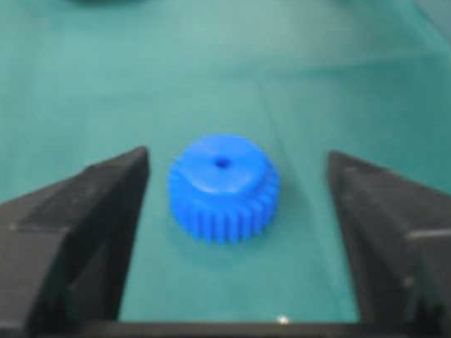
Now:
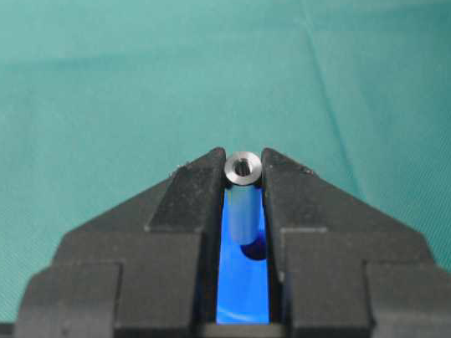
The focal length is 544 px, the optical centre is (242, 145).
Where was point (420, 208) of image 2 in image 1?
[325, 168]
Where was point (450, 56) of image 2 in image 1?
[348, 94]
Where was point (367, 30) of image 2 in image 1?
[297, 81]
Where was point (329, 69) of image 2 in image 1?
[272, 100]
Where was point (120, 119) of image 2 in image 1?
[140, 125]
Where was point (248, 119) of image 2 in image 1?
[221, 125]
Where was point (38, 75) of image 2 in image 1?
[88, 103]
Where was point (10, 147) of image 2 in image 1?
[71, 139]
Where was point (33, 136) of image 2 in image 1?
[86, 134]
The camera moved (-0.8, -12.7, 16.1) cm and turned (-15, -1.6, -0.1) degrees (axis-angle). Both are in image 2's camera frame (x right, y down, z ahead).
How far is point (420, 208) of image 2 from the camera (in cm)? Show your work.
In image 1: (325, 168)
Lens distortion: small
Without the rotation = (325, 168) rotated by (15, 1.6, 0.1) degrees = (343, 24)
Shift in y = 24 - 208 = -184 px
Pixels from centre = 24 - 145 = -121 px
Depth = (focal length * move down - pixels from centre * move ahead) / shift = (544 * (-12.7) - (-121) * 16.1) / (-184) = (-6908.8 - (-1948.1)) / (-184) = -4960.7 / (-184) = 27.0 cm
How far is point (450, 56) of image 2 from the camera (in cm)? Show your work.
In image 1: (348, 94)
Lens distortion: small
Without the rotation = (348, 94) rotated by (15, 1.6, 0.1) degrees = (371, -57)
Shift in y = -57 - 56 = -113 px
Pixels from centre = -57 - 145 = -202 px
Depth = (focal length * move down - pixels from centre * move ahead) / shift = (544 * (-12.7) - (-202) * 16.1) / (-113) = (-6908.8 - (-3252.2)) / (-113) = -3656.6 / (-113) = 32.4 cm
